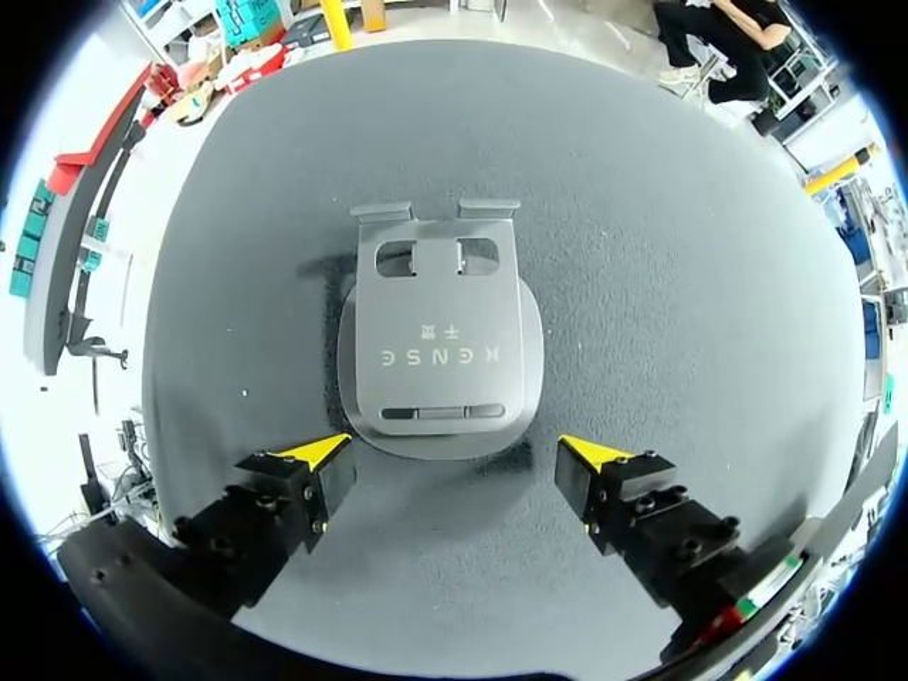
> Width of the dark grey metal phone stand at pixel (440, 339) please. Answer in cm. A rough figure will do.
8 cm
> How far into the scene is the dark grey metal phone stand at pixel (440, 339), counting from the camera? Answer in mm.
Roughly 102 mm.
